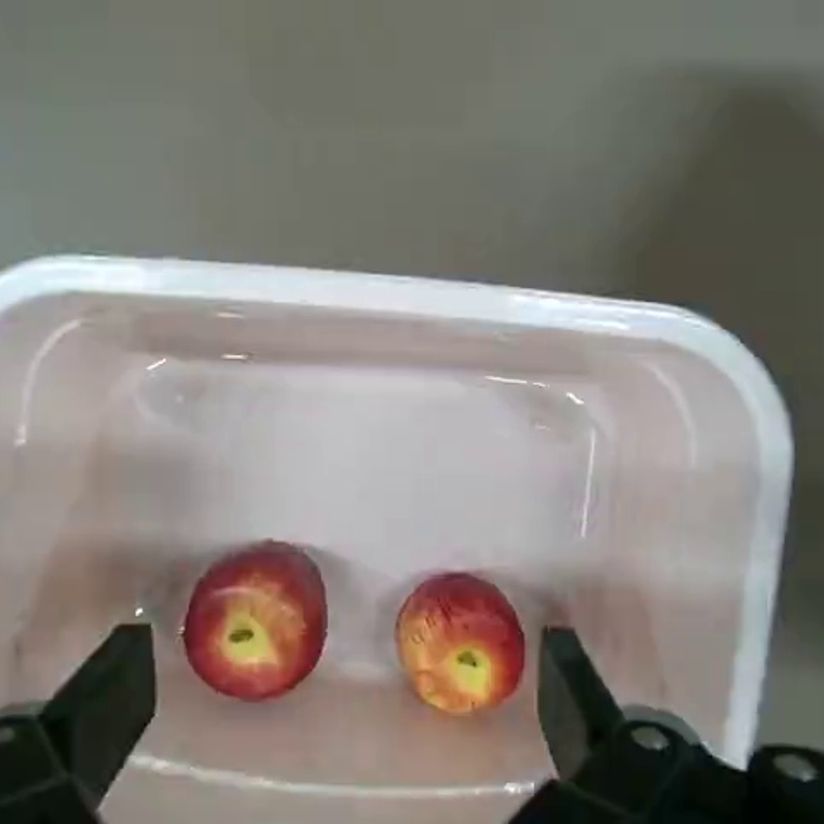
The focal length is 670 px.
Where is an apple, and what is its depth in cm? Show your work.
Location: (254, 618)
Opposite edges: (191, 600), (324, 638)
Span in pixels = √((324 - 191)² + (638 - 600)²) = 138 px
Physical span ≈ 6.9 cm
Distance from the camera = focal length · physical span / span in pixels = 670 · 6.9 / 138 = 33.5 cm
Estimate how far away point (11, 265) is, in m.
0.373
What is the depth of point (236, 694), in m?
0.323
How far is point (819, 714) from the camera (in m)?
0.401
